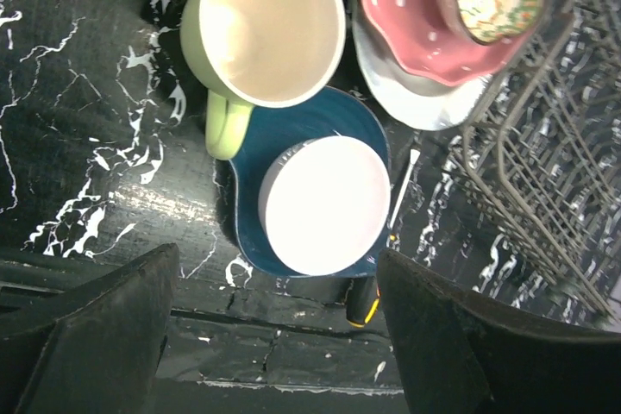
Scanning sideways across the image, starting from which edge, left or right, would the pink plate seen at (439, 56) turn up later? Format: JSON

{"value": "left"}

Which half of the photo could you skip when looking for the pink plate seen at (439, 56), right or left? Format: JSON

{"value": "left"}

